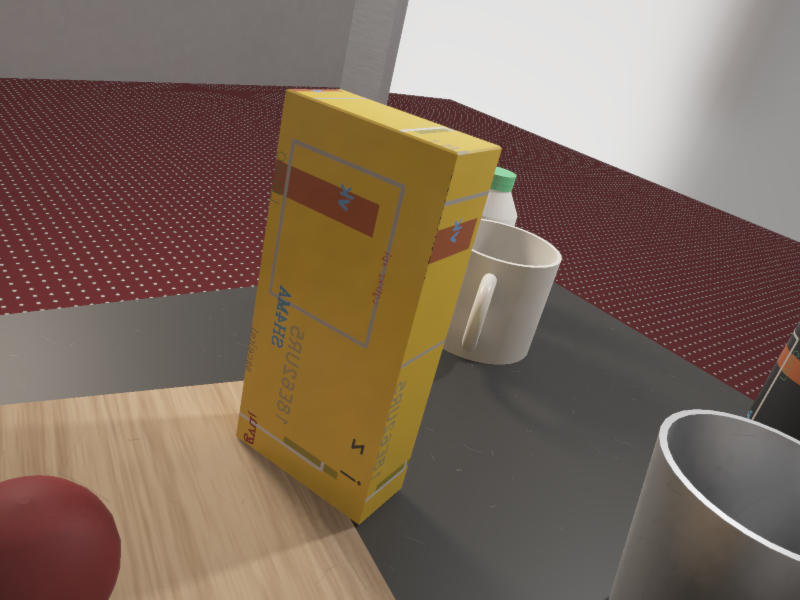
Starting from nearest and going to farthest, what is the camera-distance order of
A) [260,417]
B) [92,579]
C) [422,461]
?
[92,579], [260,417], [422,461]

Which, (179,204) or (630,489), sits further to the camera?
(179,204)

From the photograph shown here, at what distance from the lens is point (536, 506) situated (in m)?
0.35

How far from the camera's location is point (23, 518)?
0.20 metres

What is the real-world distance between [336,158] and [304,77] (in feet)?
16.81

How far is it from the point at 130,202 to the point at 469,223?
2.25 metres

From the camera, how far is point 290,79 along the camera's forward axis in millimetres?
4943

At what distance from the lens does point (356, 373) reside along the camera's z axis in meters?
0.28

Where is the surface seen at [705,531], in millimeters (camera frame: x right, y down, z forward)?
(107, 81, 228)

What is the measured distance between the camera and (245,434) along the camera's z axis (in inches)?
13.37

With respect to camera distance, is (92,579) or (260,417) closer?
(92,579)

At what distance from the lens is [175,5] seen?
3931mm

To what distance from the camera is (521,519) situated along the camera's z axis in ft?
1.11

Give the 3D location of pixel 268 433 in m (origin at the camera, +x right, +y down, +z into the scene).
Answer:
(-0.067, 0.068, 0.329)

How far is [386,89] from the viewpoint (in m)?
1.86

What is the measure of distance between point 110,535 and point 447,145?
18.0 centimetres

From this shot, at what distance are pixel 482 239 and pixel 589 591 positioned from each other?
0.951ft
